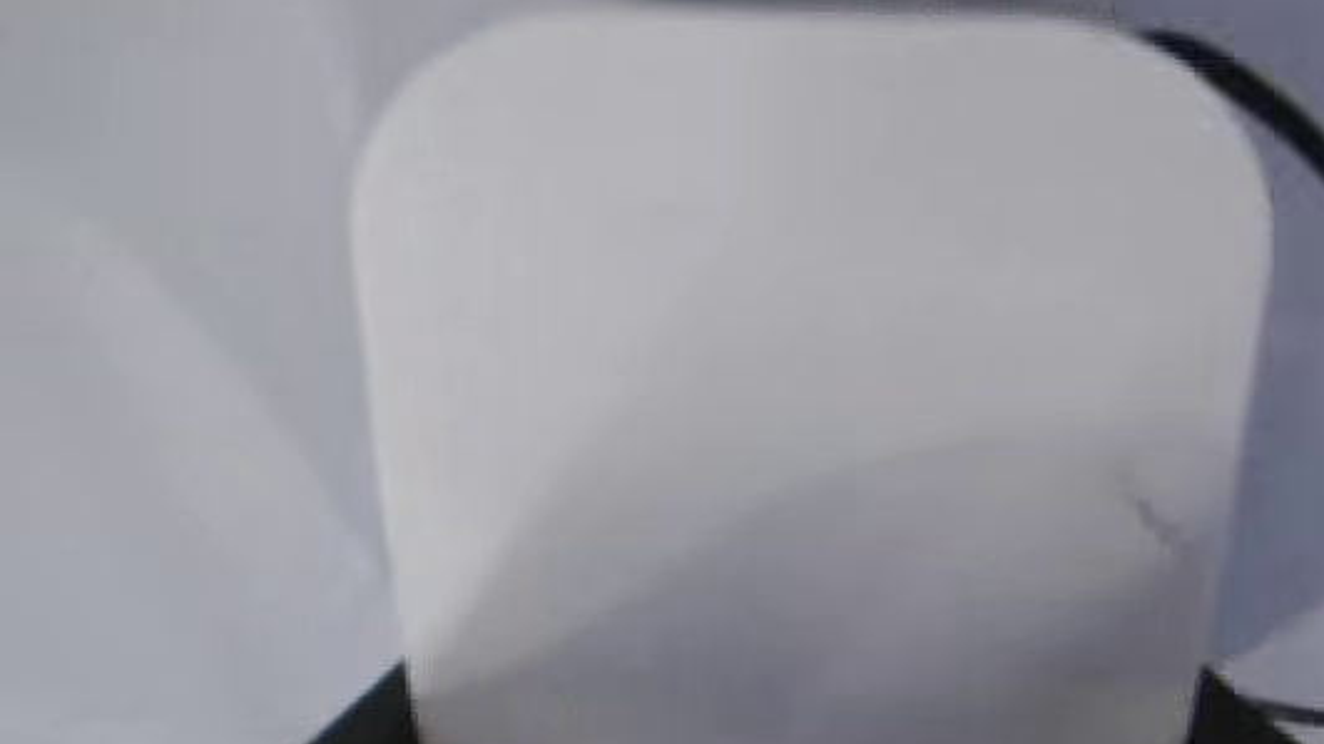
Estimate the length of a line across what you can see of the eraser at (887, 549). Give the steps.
Actual span: about 6.1 cm
Opposite edges: (391, 549), (1223, 549)
Span in the image = 1223 - 391 = 832 px
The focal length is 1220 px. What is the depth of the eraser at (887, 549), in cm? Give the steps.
Depth = focal length * actual span / span in the image = 1220 * 6.1 / 832 = 8.9 cm
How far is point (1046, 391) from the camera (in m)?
0.084
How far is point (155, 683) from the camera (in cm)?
14.4
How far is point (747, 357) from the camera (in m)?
0.084
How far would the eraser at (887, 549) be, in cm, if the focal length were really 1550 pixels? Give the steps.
Depth = focal length * actual span / span in the image = 1550 * 6.1 / 832 = 11.4 cm
